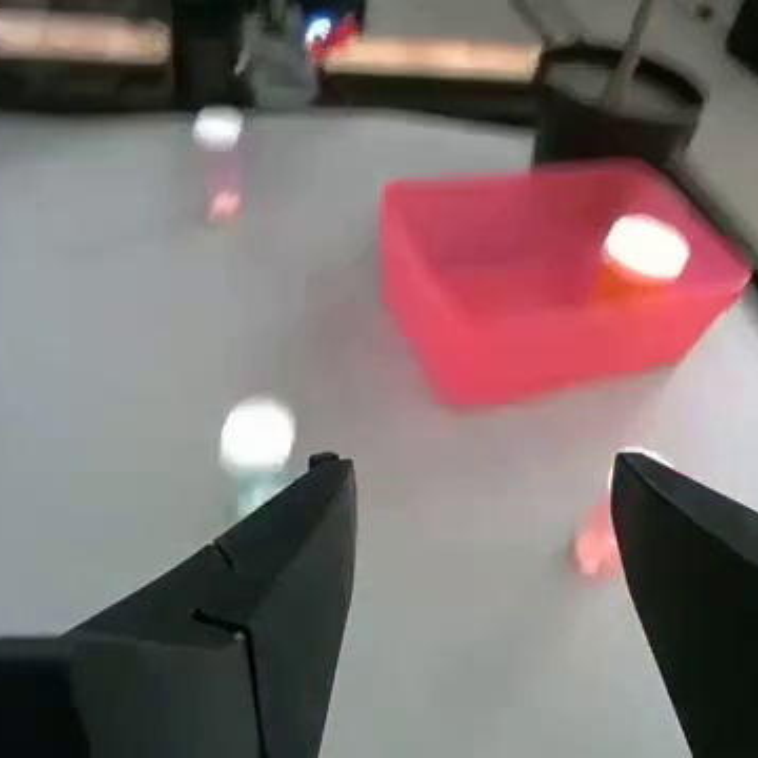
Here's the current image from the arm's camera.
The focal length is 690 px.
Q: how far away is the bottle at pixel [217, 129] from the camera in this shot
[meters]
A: 0.411
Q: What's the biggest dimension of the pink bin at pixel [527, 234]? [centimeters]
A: 20.1
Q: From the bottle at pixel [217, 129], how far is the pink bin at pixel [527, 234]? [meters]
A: 0.200
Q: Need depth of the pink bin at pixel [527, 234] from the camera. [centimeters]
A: 43.4
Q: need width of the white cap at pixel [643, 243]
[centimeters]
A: 4.4
